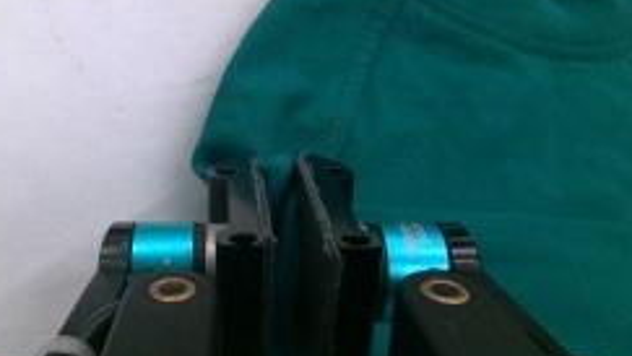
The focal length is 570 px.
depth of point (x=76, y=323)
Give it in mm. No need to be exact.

Approximately 70 mm.

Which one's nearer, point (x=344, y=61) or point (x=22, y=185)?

Point (x=22, y=185).

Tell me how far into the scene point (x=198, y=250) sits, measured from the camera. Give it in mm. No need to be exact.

About 81 mm.

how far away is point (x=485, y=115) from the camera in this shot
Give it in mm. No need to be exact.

About 145 mm from the camera.

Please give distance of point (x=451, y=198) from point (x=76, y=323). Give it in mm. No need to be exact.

Around 76 mm.

